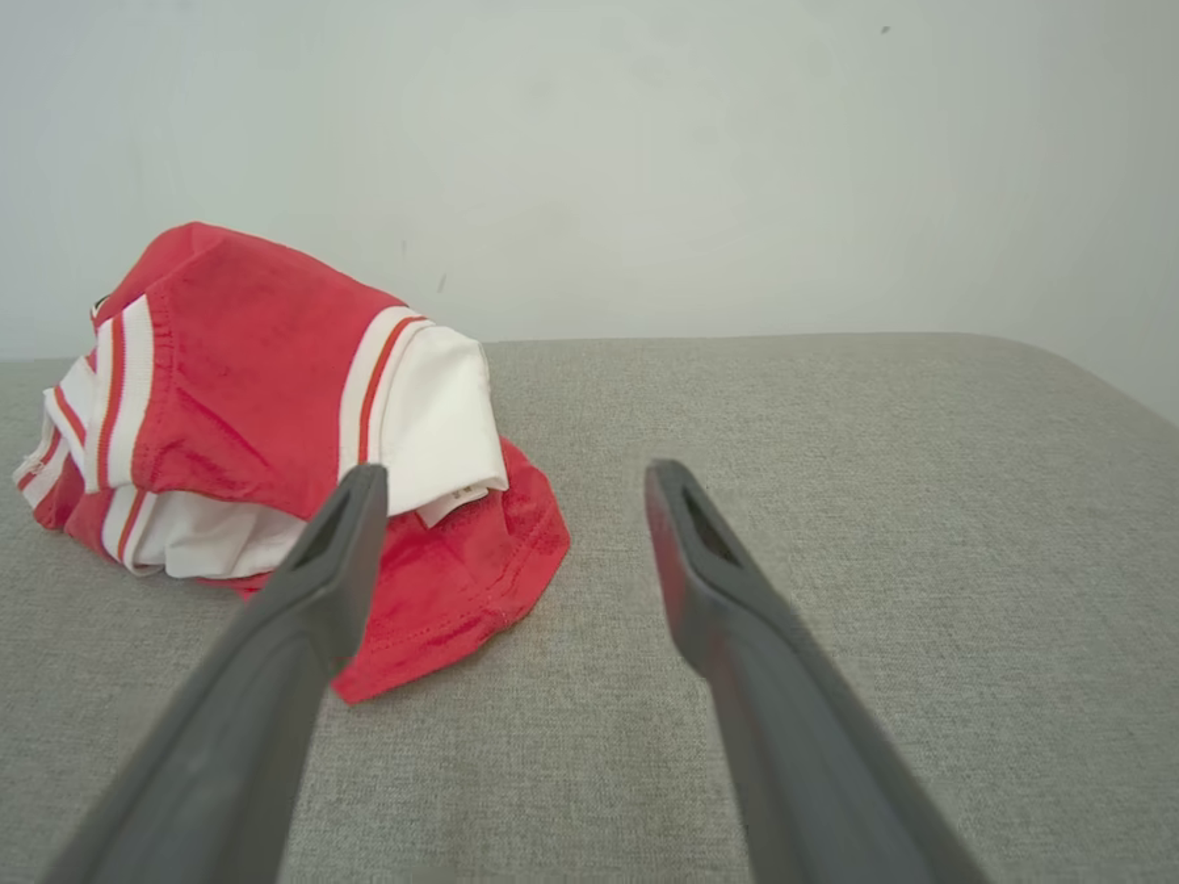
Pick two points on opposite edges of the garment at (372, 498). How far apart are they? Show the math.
Actual size: about 17.2 cm
Opposite edges: (96, 340), (539, 594)
Size in pixels = sqrt((539 - 96)^2 + (594 - 340)^2) = 511 px
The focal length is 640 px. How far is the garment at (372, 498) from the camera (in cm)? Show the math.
Distance = focal length * actual size / size in pixels = 640 * 17.2 / 511 = 21.5 cm
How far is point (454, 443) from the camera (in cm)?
24.7
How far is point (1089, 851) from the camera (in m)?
0.17
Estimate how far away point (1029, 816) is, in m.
0.18
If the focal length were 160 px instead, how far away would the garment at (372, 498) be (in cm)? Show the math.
Distance = focal length * actual size / size in pixels = 160 * 17.2 / 511 = 5.4 cm
